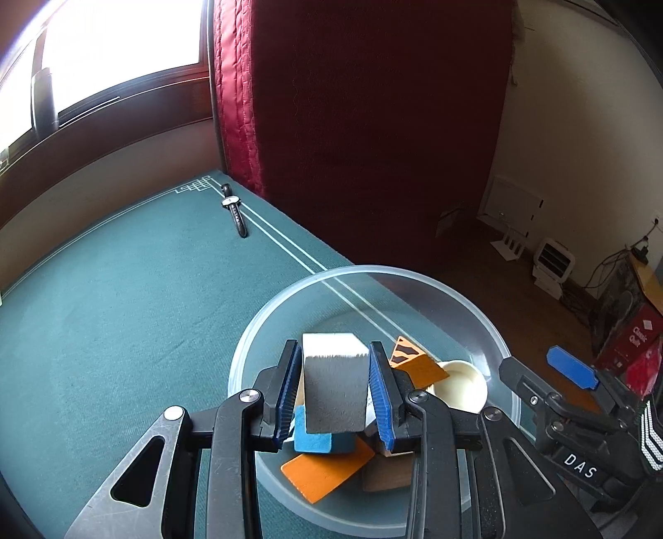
Question: the camera and the green cloth-covered table seen at column 123, row 290 less than 0.6 metres apart?
(A) No
(B) Yes
Answer: B

Question: what is distance between the black wristwatch seen at column 234, row 208 and the green cloth-covered table seen at column 123, row 290
(A) 0.133 metres
(B) 0.195 metres
Answer: B

Question: What's the camera's distance to the white-topped grey block seen at column 335, row 385?
(A) 0.210 metres
(B) 0.103 metres
Answer: B

Question: In terms of distance to the camera, which is greater: the blue block seen at column 319, row 438 or the orange block seen at column 414, row 365?
(A) the blue block
(B) the orange block
Answer: B

